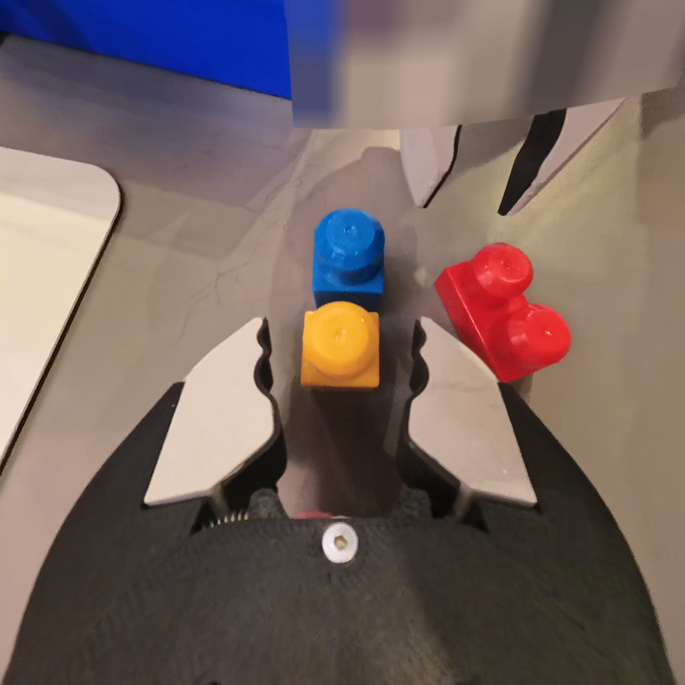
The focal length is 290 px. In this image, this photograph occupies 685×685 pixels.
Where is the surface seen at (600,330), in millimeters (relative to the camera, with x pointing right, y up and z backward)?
(143, 6, -159)

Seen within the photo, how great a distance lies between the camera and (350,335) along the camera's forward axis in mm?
96

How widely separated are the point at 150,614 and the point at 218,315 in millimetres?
137

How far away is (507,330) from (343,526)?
108 millimetres

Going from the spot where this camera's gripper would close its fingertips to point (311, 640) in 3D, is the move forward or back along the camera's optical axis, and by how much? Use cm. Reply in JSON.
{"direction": "back", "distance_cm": 10.4}

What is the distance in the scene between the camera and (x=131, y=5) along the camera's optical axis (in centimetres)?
16.4

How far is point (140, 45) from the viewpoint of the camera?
0.613 feet

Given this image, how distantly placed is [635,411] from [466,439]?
14.4cm

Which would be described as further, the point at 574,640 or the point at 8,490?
the point at 8,490

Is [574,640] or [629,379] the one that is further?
[629,379]

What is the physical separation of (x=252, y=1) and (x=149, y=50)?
0.092 metres

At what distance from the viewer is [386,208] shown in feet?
0.580

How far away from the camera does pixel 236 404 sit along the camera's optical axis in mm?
81

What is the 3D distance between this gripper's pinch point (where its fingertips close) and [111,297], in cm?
13.2

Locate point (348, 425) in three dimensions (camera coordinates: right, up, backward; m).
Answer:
(0.003, -0.042, -0.146)

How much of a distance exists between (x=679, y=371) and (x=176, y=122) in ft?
1.098

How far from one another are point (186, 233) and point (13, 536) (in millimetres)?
170

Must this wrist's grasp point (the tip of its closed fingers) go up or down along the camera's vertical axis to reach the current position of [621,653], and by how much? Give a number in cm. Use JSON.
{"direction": "down", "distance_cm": 5.5}

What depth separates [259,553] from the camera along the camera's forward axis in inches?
1.87

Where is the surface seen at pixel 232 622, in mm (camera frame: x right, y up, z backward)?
(-16, -40, -41)

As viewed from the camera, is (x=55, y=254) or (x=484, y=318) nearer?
(x=484, y=318)

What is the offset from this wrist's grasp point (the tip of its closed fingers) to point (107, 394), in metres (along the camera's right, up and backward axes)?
(-0.121, -0.037, -0.006)

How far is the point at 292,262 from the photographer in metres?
0.168

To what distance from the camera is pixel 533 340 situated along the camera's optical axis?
0.384 feet

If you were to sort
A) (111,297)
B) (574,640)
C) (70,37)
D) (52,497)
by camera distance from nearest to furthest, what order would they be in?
(574,640)
(52,497)
(111,297)
(70,37)

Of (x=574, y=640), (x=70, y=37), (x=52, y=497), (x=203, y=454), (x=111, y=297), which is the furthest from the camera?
(x=70, y=37)

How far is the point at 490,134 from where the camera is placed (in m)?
0.191
